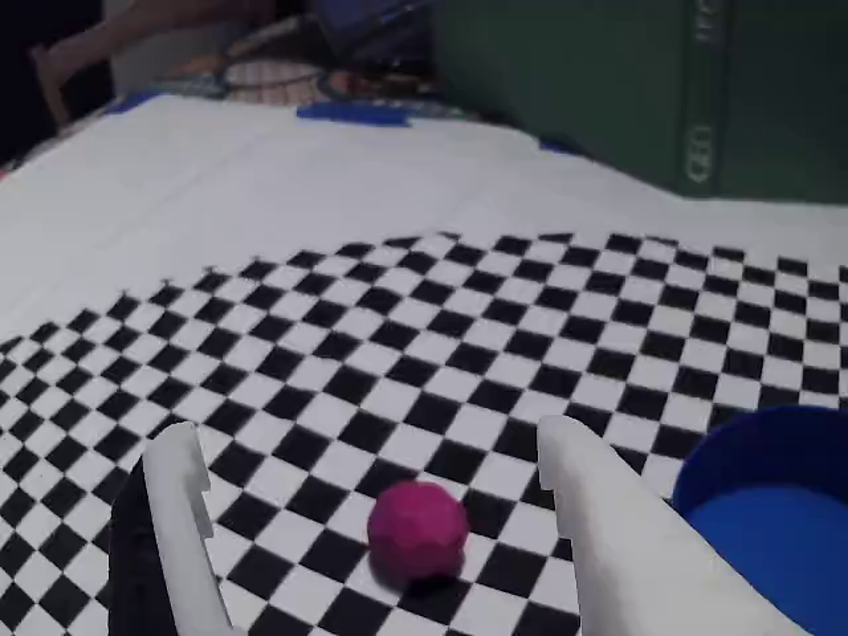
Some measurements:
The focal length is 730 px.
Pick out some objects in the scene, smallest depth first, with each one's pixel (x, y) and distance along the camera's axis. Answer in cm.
1. magenta ball: [415, 530], 22.1 cm
2. blue bowl: [767, 489], 25.7 cm

